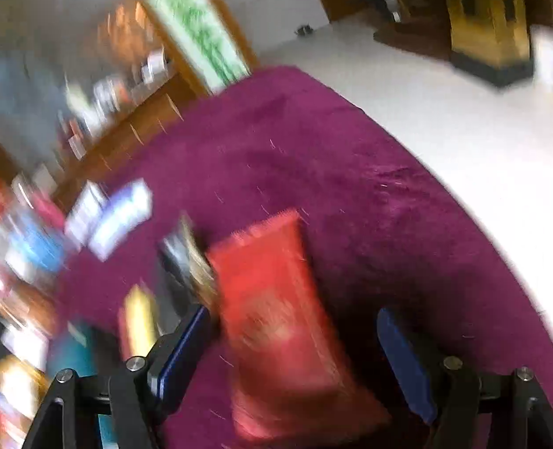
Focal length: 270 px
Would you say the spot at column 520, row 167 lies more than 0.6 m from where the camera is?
Yes.
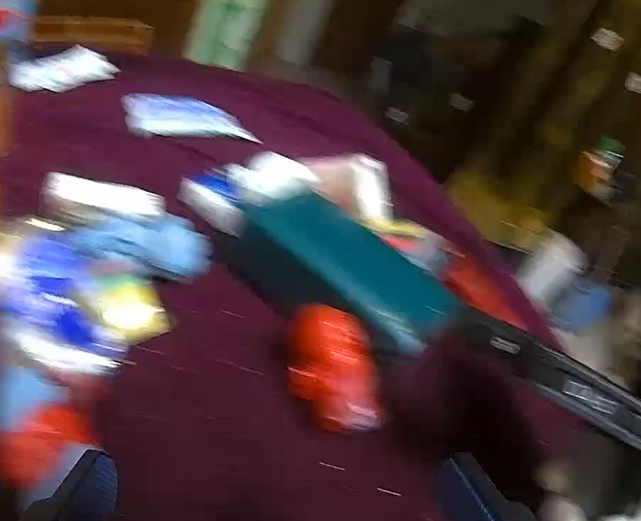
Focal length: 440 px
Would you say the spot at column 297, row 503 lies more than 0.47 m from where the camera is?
No.
